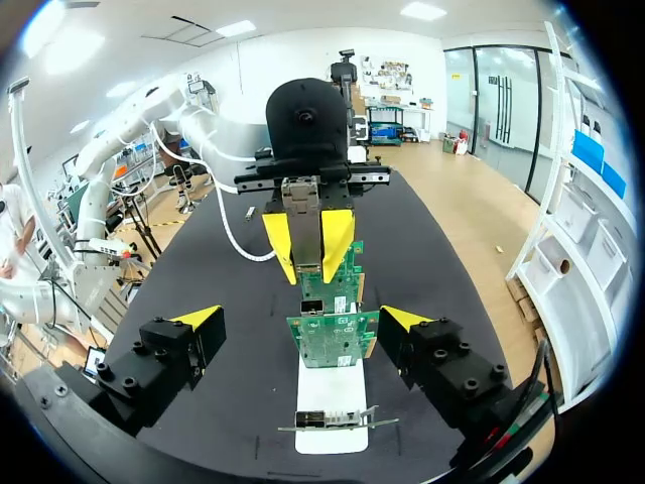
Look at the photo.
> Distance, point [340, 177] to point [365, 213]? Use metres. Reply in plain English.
Around 0.344 metres.
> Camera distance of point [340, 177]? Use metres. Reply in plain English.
It's roughly 0.164 metres from the lens.
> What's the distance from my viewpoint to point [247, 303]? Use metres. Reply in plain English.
I'd estimate 0.328 metres.
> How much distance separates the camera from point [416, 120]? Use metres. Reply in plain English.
Roughly 3.385 metres from the viewpoint.
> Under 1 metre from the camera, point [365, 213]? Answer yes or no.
Yes.
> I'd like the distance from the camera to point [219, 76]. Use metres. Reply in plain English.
Around 3.016 metres.
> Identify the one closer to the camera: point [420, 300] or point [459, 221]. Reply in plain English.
Point [420, 300] is in front.
